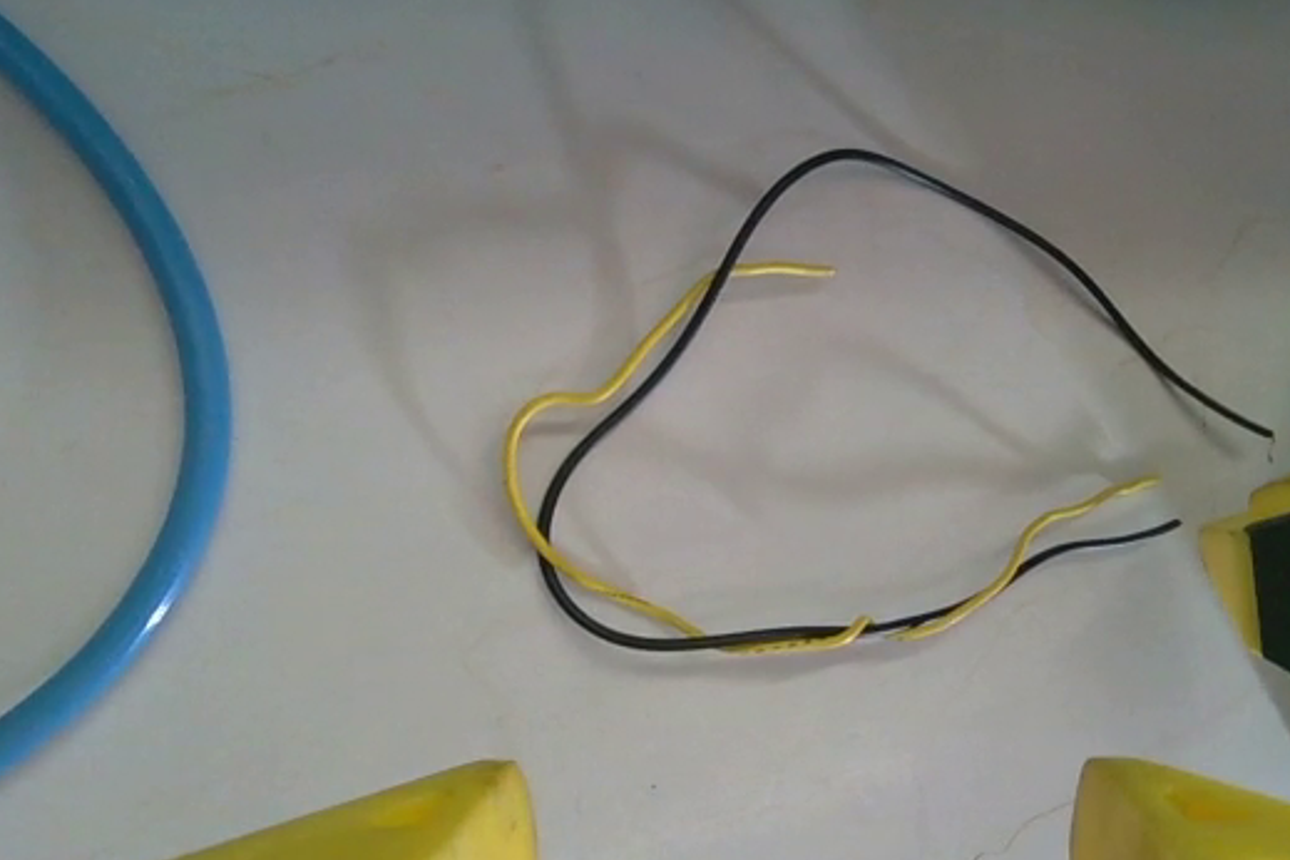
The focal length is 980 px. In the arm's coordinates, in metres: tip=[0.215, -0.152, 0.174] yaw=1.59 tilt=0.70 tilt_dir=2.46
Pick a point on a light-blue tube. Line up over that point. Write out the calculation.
Light-blue tube: pixel (202, 374)
Going straight down, the gripper lands at: (486, 634)
Gap right in the picture ≈ -0.060 m
Gap up in the picture ≈ 0.058 m
Picture right, in the arm's axes = (cos(yaw), sin(yaw)) = (cos(1.59), sin(1.59)) = (-0.019, 1.000)
Picture up, in the arm's axes = (-sin(yaw), cos(yaw)) = (-1.000, -0.019)
Move = gap right × picture right + gap up × picture up = -0.060 × (-0.019, 1.000) + 0.058 × (-1.000, -0.019) = (-0.057, -0.061) m
Target = tip + move = (0.215, -0.152) + (-0.057, -0.061) = (0.158, -0.213) m
Distance to move = √((-0.057)² + (-0.061)²) = 0.083 m
Lined up to begin with (within 0.02 m)? 0.083 ≥ 0.02, so no
